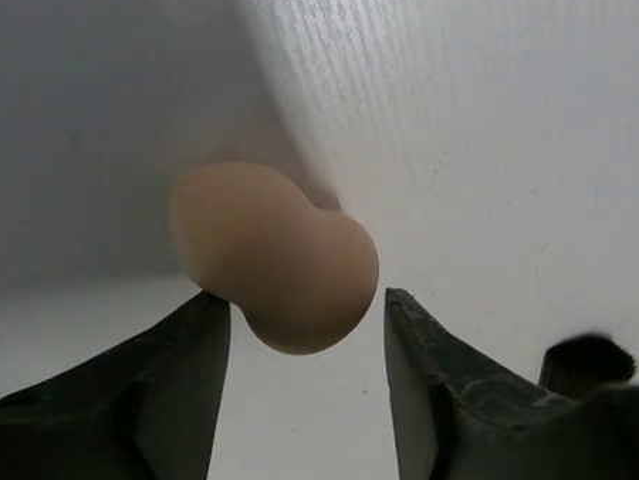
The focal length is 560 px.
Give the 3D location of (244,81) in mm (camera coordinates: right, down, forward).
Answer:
(-17, -37, 129)

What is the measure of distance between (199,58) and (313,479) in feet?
0.66

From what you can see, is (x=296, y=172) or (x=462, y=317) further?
(x=462, y=317)

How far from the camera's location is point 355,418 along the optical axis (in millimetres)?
232

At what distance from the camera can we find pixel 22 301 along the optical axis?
0.15 metres

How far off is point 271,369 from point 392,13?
124 millimetres

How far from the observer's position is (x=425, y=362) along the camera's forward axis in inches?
3.63

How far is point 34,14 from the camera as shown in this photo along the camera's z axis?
0.356 feet

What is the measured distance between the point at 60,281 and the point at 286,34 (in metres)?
0.09

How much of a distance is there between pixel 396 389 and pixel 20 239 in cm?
9.8

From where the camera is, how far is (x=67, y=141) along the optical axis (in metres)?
0.13

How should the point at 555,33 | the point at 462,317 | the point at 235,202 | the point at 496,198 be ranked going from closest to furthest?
the point at 235,202 → the point at 555,33 → the point at 496,198 → the point at 462,317

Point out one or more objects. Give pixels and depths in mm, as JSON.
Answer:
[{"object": "beige sponge", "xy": [273, 257], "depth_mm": 123}]

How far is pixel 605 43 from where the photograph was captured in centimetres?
14.9

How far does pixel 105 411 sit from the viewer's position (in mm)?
69

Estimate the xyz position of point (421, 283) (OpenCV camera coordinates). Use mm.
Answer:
(35, 15, 190)

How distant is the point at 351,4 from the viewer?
124mm

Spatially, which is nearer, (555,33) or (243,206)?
(243,206)
